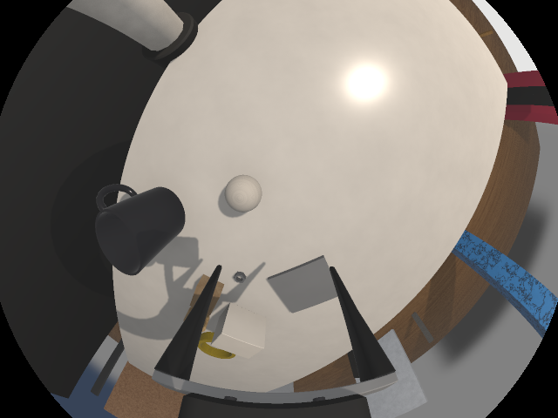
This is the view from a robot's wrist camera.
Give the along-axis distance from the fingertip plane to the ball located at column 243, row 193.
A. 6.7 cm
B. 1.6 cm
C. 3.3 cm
A
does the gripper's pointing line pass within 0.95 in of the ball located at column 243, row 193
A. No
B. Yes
A
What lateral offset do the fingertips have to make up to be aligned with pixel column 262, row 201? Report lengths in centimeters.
1.7 cm left
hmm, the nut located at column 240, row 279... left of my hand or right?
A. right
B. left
B
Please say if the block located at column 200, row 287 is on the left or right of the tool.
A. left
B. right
A
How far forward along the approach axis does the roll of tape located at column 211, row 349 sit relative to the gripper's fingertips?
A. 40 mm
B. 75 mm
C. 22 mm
B
